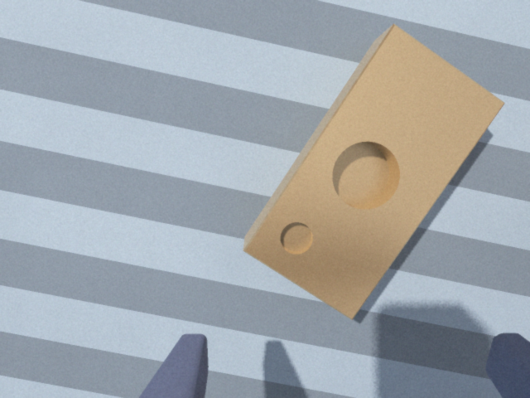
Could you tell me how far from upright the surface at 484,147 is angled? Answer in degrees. 90 degrees
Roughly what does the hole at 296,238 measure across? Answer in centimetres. 0.9 centimetres
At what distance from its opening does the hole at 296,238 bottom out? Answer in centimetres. 0.4 centimetres
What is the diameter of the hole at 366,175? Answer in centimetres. 1.9 centimetres
